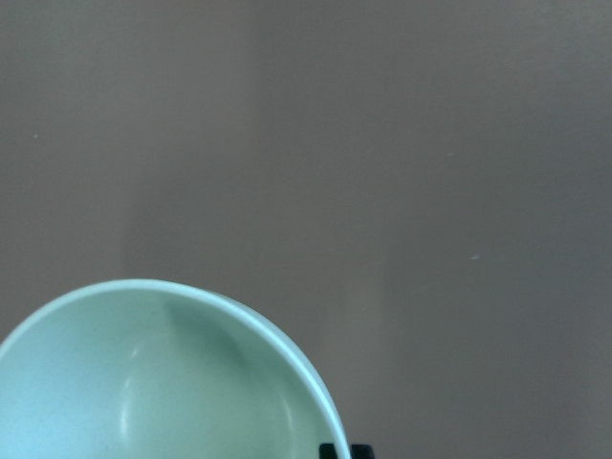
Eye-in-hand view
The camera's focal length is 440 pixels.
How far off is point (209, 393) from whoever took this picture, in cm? About 19.8 cm.
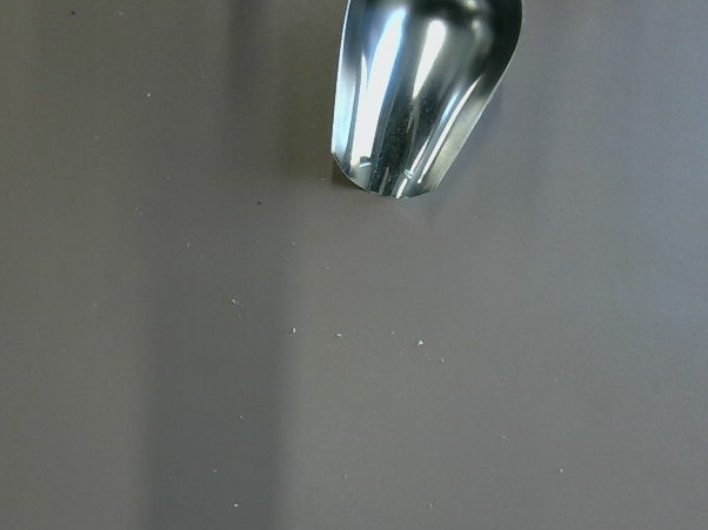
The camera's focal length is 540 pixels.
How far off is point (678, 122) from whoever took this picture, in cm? About 33.6 cm.
